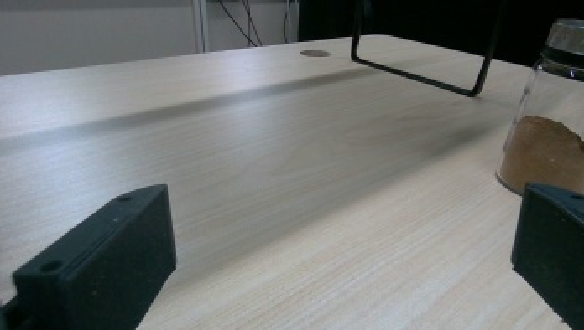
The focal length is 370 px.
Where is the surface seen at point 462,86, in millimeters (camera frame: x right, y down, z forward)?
(217, -101, 451)

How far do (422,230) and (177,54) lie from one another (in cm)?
163.6

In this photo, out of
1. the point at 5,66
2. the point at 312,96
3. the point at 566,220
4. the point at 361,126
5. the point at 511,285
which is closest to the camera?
the point at 566,220

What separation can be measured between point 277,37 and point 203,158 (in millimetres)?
1737

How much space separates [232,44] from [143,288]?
5.938 feet

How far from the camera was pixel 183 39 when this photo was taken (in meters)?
1.629

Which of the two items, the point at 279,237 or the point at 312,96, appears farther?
the point at 312,96

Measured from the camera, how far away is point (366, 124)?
336 millimetres

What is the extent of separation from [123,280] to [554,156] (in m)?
0.247

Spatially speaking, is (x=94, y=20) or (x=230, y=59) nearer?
(x=230, y=59)

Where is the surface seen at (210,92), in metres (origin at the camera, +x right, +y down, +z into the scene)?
(-0.087, -0.078, 0.402)

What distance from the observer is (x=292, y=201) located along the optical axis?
0.741 ft

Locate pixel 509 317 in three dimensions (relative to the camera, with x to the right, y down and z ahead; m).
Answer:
(0.095, 0.067, 0.153)

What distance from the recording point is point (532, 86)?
222mm

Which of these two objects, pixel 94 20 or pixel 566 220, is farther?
pixel 94 20

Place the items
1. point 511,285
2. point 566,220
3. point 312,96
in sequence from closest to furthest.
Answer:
1. point 566,220
2. point 511,285
3. point 312,96

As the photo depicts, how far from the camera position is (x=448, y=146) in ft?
0.986

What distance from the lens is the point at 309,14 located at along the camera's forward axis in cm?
155.8

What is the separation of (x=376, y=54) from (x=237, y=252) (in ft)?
1.596

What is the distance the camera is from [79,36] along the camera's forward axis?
4.666 ft

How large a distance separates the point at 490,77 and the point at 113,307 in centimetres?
54.7

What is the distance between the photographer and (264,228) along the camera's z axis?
203mm

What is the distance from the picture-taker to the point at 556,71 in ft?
0.668
